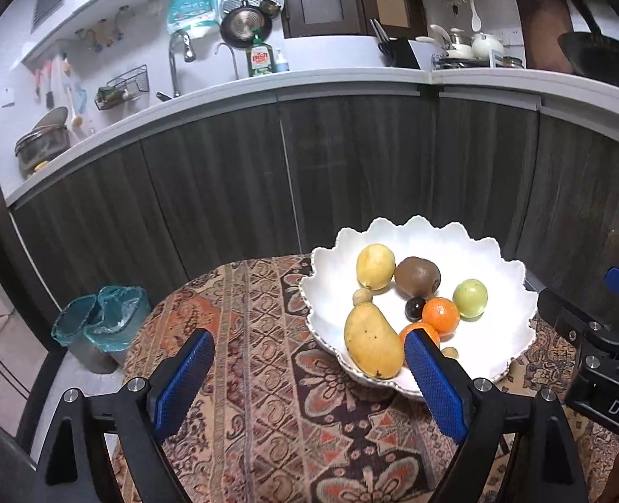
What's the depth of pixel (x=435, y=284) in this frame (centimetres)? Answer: 29.5 cm.
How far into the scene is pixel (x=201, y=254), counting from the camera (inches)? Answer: 31.0 in.
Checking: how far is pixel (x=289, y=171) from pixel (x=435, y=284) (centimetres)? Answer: 51.5 cm.
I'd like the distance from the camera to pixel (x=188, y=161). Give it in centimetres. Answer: 63.2 cm.
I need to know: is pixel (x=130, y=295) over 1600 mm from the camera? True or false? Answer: False.
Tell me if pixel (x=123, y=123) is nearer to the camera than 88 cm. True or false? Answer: True.
